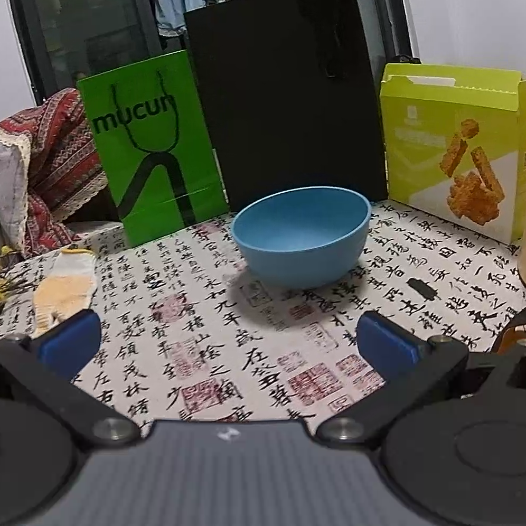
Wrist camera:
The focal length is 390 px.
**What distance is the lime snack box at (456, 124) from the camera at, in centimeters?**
Close to 38.8 centimeters.

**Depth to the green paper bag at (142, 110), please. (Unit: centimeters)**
Looks like 55.2 centimeters.

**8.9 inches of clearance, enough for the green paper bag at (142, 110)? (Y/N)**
Y.

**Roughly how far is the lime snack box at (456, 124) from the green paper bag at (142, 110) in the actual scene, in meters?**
About 0.424 meters.

